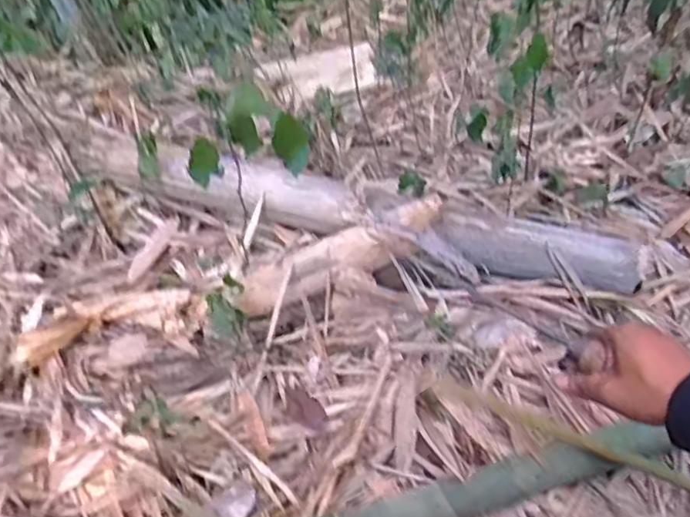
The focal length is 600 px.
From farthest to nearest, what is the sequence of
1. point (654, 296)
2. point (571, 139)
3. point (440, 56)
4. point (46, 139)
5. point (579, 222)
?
1. point (440, 56)
2. point (571, 139)
3. point (46, 139)
4. point (579, 222)
5. point (654, 296)

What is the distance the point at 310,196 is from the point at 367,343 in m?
0.303

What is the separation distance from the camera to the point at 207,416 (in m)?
0.887

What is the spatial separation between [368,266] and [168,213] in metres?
0.440

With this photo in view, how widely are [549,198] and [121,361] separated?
34.05 inches

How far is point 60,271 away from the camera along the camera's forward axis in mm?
1035

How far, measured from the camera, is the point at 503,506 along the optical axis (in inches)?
29.77

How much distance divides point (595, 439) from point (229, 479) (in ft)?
1.613

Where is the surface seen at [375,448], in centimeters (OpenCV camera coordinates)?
(4.2, 26.3, 83.0)

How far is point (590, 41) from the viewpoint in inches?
86.68

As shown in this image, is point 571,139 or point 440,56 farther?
point 440,56

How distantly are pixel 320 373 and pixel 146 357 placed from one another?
27.8 cm

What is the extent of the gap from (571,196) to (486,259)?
357 millimetres

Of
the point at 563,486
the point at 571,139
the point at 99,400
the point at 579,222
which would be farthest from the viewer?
the point at 571,139

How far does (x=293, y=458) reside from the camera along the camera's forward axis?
85.2 cm

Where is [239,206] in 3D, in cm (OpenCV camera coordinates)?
(-20.0, -9.8, 116.2)

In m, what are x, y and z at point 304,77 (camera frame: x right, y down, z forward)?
(-0.094, -0.423, 1.414)

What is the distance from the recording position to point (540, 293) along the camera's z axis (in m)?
0.994

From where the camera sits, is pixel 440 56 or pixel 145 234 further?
pixel 440 56

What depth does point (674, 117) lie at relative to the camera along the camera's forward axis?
4.768 ft

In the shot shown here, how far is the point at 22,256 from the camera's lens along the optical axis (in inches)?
41.16

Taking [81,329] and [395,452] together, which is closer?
[395,452]

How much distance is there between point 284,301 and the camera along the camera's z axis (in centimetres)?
101.2
